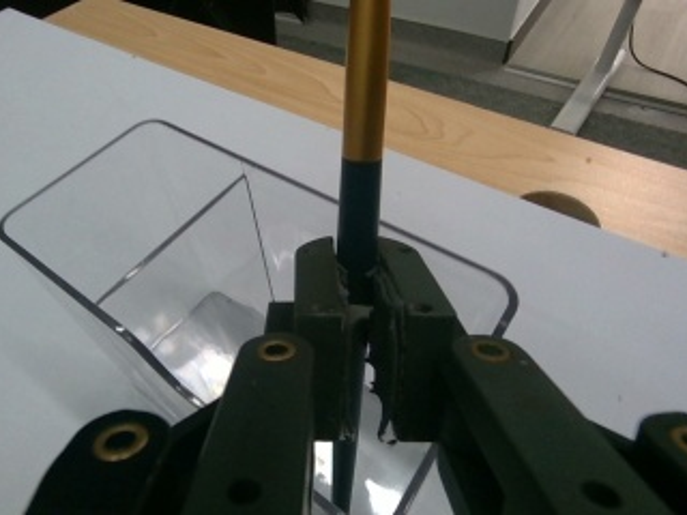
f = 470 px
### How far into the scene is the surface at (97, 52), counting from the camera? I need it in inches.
15.1 inches

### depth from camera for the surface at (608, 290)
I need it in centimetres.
22.7 centimetres

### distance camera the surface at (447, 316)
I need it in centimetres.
7.9 centimetres

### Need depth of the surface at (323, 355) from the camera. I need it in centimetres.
7.9 centimetres

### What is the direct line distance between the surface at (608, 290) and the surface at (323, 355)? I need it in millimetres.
195 millimetres

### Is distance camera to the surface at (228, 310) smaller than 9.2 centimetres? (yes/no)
no

